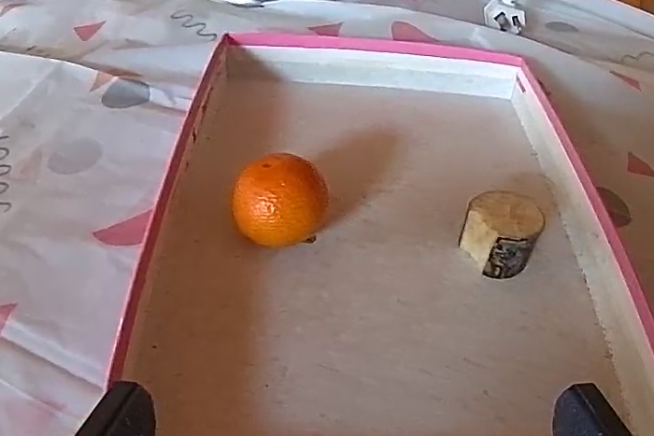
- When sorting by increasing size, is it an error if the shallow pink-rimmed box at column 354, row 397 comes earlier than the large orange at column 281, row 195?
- yes
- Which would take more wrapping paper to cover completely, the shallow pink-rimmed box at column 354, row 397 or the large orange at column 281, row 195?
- the shallow pink-rimmed box
